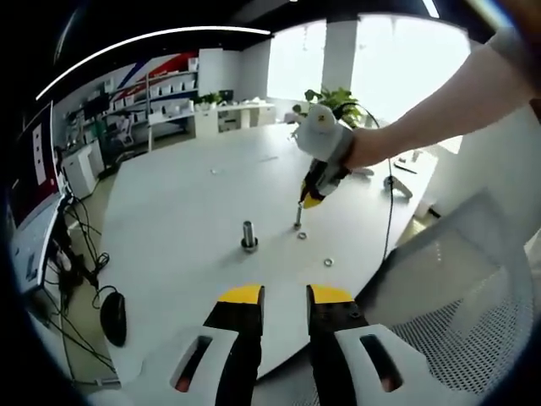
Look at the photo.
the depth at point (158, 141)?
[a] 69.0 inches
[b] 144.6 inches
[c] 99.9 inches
b

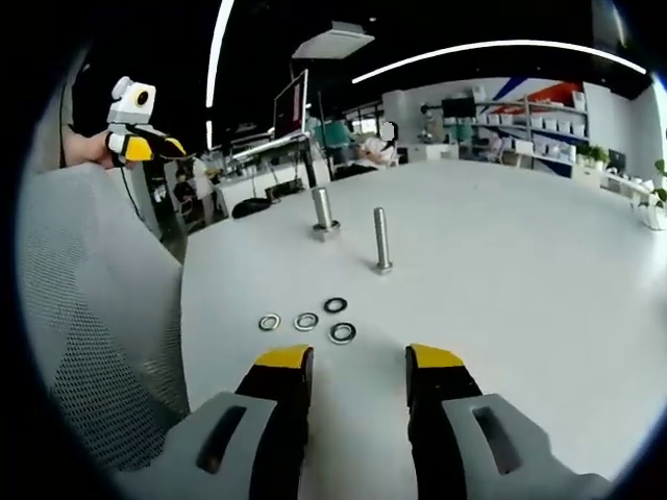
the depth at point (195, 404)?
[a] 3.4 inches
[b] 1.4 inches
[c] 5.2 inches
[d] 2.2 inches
a

